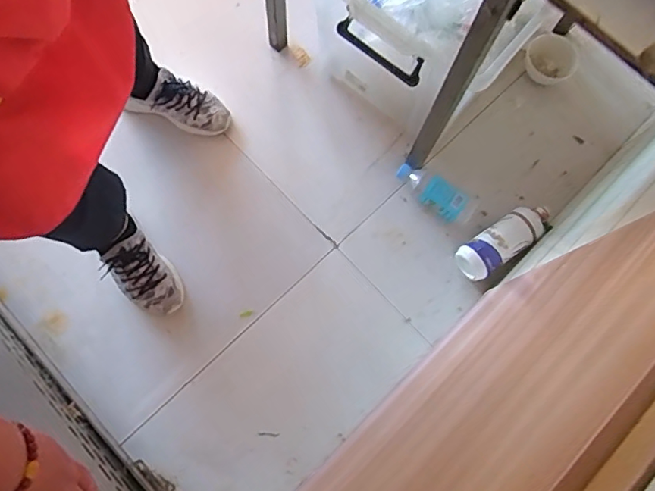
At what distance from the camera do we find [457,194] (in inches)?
40.51

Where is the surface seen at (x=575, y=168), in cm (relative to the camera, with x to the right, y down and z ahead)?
(55.0, -17.0, 109.6)

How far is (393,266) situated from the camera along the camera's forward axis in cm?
104.8

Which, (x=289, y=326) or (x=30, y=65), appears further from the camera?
(x=289, y=326)

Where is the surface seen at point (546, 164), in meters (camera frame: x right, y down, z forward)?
(0.502, -0.185, 1.137)

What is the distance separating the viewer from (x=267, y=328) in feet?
3.345

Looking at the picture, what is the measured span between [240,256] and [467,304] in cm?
48.6

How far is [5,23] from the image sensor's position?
46.6 centimetres

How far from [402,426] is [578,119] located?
77.9 centimetres

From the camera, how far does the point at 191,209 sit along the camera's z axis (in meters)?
1.073

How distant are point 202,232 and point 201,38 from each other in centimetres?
51.4

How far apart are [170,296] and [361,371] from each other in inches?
16.24

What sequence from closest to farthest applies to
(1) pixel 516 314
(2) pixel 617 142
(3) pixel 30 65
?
1. (3) pixel 30 65
2. (1) pixel 516 314
3. (2) pixel 617 142

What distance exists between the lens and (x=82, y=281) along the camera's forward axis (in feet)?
3.346

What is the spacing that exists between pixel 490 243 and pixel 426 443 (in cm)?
40.4

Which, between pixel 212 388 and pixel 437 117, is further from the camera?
pixel 212 388

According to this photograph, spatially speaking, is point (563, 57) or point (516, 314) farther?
point (563, 57)

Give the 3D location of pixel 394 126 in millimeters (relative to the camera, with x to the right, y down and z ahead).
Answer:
(151, -269, 1114)

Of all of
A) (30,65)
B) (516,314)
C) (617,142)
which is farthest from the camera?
(617,142)

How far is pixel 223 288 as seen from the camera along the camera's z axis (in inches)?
40.90

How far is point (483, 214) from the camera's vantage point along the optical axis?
1083 mm

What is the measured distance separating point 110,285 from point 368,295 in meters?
0.534

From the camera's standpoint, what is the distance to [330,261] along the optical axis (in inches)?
41.43
